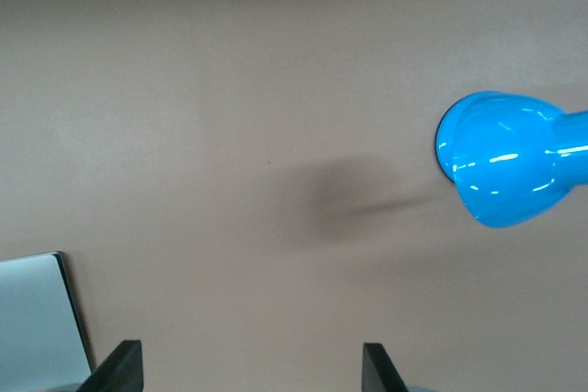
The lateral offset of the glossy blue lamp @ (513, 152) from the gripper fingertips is 19.4 cm to the right.
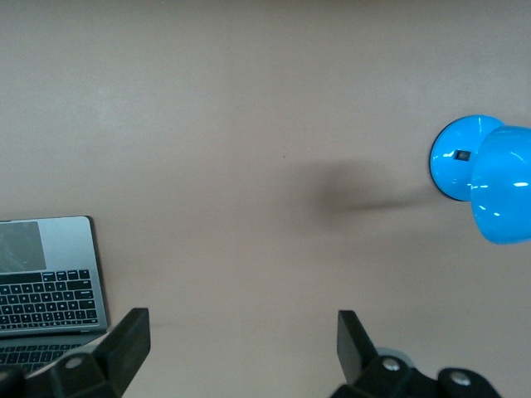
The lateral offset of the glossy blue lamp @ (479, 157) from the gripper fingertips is 21.1 cm to the right.
